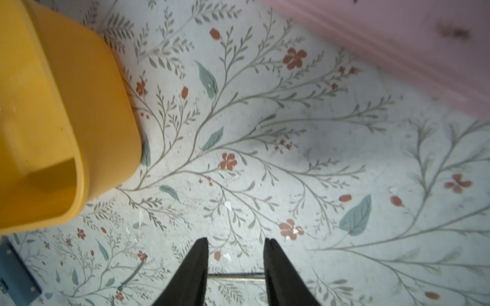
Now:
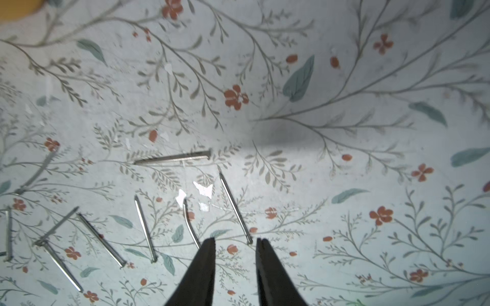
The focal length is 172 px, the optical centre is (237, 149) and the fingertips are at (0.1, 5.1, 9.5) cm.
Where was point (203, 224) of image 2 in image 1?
out of view
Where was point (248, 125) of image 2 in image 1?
[306, 254]
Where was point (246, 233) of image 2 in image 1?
out of view
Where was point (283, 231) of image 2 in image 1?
out of view
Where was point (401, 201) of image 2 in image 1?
out of view
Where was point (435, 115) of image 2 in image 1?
out of view
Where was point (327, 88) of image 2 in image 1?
[392, 225]
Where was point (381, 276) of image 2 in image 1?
out of view
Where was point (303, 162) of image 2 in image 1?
[374, 294]
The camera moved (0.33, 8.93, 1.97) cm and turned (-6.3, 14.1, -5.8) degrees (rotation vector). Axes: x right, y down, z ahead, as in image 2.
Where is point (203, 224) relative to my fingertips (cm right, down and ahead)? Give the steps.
Match in image 1: out of view, so can't triangulate
Depth ≈ 17.6 cm
Right of the camera ≈ -3.5 cm
Down from the camera ≈ 7.2 cm
From the fingertips = (right, down, depth) - fingertips = (-3.5, 7.2, 17.6) - (0.1, 5.1, 9.5) = (-3.6, 2.1, 8.1) cm
Between the fingers? no
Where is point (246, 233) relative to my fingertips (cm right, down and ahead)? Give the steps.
Match in image 1: out of view, so can't triangulate
Depth ≈ 16.9 cm
Right of the camera ≈ 0.9 cm
Down from the camera ≈ 7.7 cm
From the fingertips = (right, down, depth) - fingertips = (0.9, 7.7, 16.9) - (0.1, 5.1, 9.5) = (0.8, 2.6, 7.4) cm
Between the fingers? no
